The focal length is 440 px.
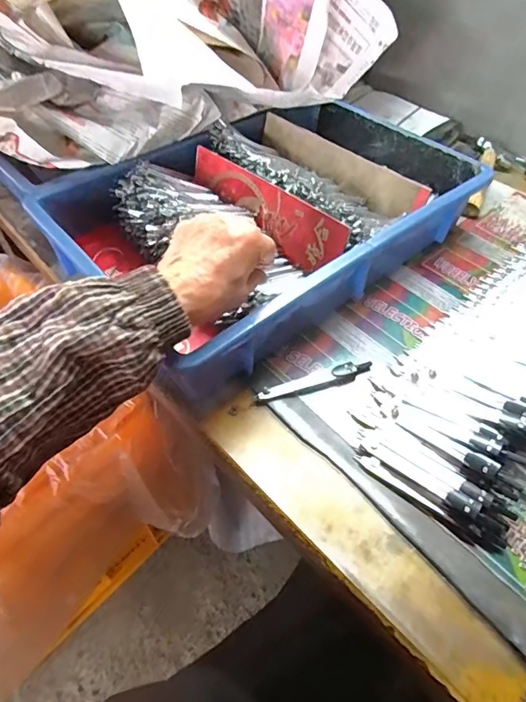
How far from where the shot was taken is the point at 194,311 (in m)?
0.309

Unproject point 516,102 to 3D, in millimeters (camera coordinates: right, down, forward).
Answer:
(358, -351, 626)

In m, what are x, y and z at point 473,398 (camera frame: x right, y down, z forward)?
(0.174, 0.039, 0.366)

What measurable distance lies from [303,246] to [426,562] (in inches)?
12.12

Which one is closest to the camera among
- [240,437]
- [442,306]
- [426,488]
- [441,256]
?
[426,488]

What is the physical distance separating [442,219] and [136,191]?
0.336 meters

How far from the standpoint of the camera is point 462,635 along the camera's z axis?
282 mm

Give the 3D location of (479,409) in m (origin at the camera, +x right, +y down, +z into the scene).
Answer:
(0.175, 0.047, 0.358)

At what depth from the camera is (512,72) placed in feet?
1.992

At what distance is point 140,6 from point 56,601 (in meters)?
0.670

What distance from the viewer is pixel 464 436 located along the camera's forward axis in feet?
1.144

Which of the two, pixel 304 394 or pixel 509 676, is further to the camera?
pixel 304 394

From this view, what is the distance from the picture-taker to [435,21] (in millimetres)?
649

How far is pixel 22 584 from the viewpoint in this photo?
528 millimetres

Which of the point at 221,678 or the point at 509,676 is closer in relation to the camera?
the point at 509,676

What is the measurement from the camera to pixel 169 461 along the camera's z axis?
0.610m

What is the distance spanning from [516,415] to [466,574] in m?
0.123

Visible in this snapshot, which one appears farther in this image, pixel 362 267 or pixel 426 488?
pixel 362 267

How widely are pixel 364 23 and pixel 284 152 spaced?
0.526 feet

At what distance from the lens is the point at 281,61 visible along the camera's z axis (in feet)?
1.788

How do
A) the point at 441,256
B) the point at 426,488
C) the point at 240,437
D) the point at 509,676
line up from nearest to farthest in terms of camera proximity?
the point at 509,676, the point at 426,488, the point at 240,437, the point at 441,256

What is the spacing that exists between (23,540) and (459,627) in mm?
474

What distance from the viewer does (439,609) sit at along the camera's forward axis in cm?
29.1
